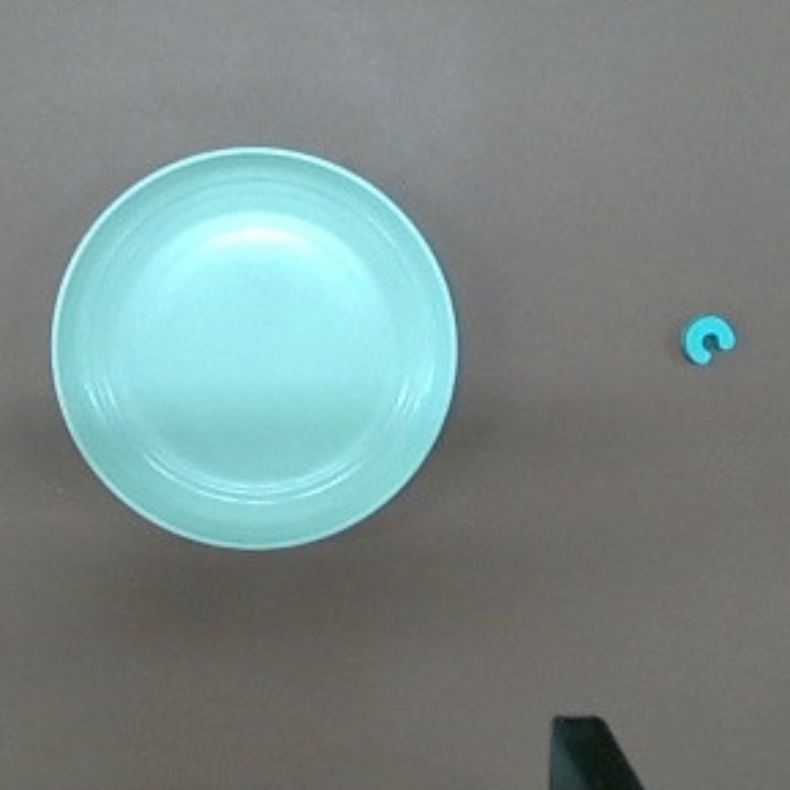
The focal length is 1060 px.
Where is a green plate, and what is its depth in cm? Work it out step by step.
Pixel: (254, 328)
Edge pixels: (112, 206), (397, 491)
Apparent size = √((397 − 112)² + (491 − 206)²) = 403 px
Real size ≈ 19.7 cm
Distance = focal length × real size ÷ apparent size = 1060 × 19.7 ÷ 403 = 51.8 cm
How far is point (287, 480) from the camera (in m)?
0.539
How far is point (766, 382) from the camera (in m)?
0.547
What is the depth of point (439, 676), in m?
0.562
